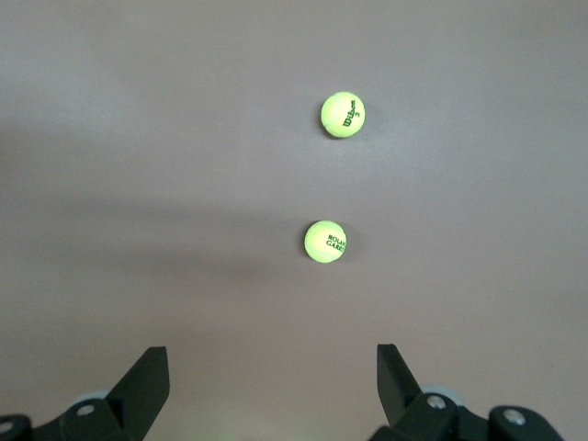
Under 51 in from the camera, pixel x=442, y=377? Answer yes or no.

yes

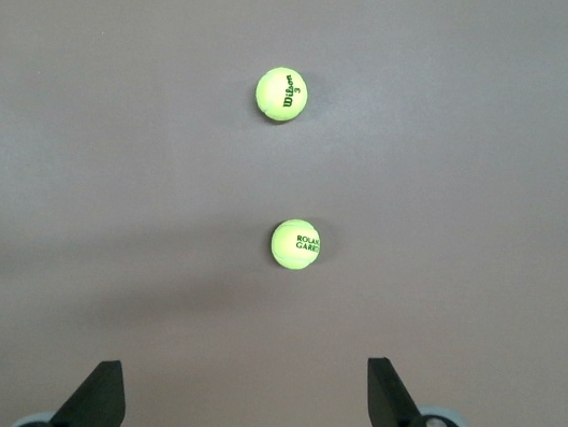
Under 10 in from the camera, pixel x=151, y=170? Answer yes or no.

no

